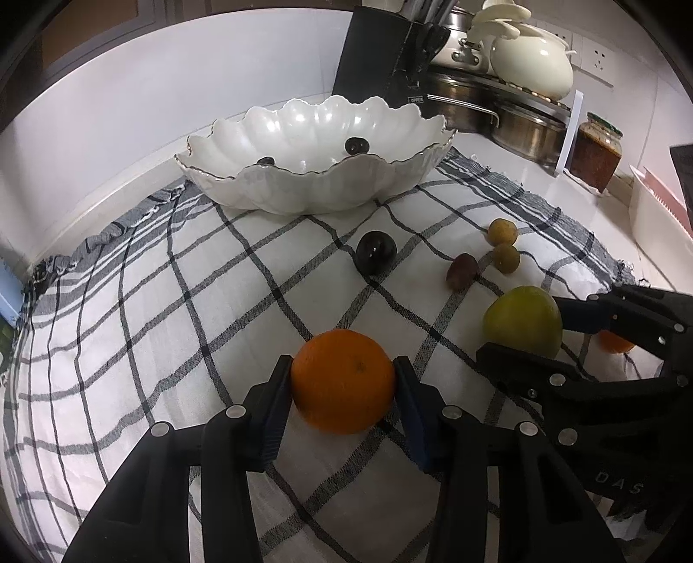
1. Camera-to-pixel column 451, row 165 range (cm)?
29.4 cm
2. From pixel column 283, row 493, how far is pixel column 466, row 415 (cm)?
8.8 cm
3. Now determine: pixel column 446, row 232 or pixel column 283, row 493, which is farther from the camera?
pixel column 446, row 232
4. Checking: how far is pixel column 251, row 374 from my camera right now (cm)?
13.5 cm
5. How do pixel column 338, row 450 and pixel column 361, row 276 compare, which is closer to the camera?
pixel column 338, row 450
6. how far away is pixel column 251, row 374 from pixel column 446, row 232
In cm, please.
17.9 cm
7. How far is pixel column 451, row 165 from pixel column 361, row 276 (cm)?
23.2 cm
